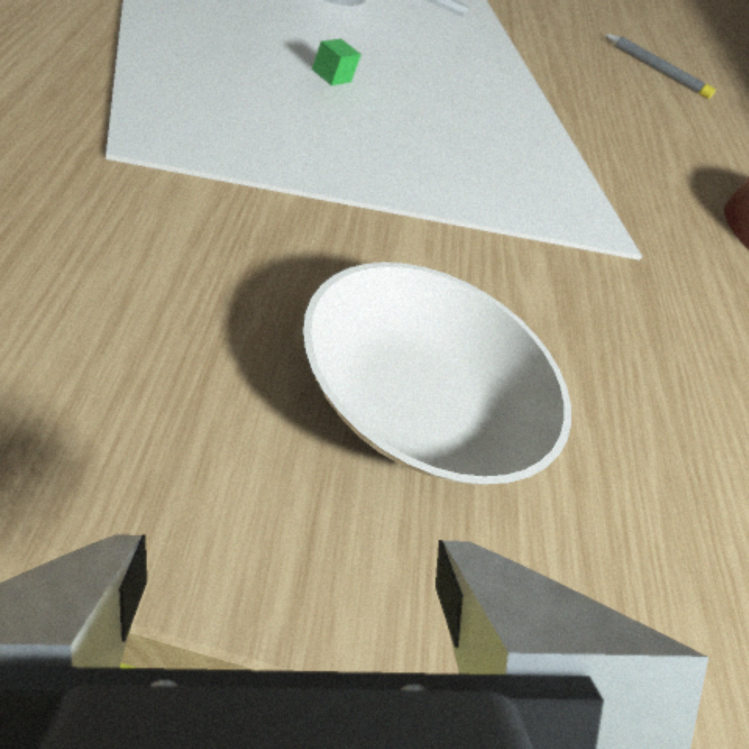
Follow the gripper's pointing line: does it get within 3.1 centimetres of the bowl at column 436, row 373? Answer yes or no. No.
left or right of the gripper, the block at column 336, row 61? Right.
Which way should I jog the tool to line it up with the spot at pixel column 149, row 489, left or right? Left.
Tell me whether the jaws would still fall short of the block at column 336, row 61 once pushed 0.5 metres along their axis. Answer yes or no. No.
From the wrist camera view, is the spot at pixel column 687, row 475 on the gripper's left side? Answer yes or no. No.
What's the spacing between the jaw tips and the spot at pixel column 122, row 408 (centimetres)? 11.7 centimetres.
